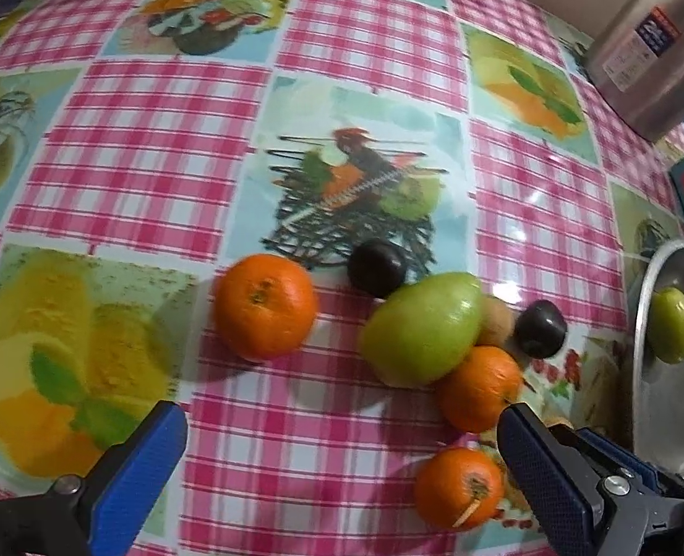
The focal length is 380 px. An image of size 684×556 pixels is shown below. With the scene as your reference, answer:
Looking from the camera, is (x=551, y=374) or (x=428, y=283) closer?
(x=428, y=283)

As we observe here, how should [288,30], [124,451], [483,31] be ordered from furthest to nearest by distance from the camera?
1. [483,31]
2. [288,30]
3. [124,451]

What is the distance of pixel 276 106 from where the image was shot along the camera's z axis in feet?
0.63

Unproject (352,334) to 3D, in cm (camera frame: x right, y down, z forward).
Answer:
(0.5, 2.4, 16.3)

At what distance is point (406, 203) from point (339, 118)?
0.202ft

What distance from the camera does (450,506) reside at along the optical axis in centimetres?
12.0

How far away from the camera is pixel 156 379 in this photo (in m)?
0.14

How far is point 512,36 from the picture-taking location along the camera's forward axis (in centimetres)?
27.0

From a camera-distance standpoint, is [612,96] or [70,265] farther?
[612,96]

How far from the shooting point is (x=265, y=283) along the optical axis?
129 mm

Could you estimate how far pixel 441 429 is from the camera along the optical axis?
158mm

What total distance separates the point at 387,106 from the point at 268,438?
187mm

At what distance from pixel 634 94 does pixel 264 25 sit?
33.4 centimetres

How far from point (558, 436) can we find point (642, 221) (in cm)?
21.4

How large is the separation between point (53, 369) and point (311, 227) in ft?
0.45

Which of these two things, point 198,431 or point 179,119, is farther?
point 179,119

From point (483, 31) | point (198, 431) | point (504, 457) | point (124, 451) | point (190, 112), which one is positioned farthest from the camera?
point (483, 31)

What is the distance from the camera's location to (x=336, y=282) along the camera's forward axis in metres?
0.17

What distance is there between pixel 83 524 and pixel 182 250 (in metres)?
0.13

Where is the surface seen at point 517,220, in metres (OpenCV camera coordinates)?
(0.101, -0.034, 0.201)

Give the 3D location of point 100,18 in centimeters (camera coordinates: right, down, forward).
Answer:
(-17.9, -19.7, 19.1)

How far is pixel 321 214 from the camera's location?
178mm

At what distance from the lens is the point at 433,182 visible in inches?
7.68
